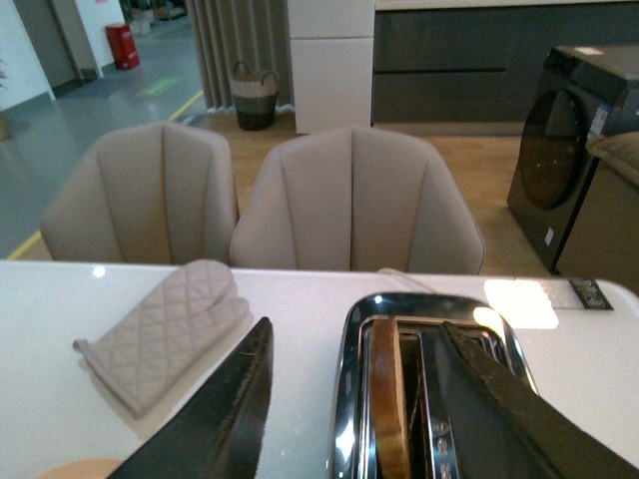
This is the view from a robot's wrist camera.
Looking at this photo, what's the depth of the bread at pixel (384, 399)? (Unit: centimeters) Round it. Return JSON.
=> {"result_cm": 26}
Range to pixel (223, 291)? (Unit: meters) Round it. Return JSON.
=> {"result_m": 0.64}
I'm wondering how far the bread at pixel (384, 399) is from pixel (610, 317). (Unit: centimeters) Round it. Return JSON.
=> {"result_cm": 53}
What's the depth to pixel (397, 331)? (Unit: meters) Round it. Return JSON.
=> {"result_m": 0.33}
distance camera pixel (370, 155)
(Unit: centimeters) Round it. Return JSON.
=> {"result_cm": 83}
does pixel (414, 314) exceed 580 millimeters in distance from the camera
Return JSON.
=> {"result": false}
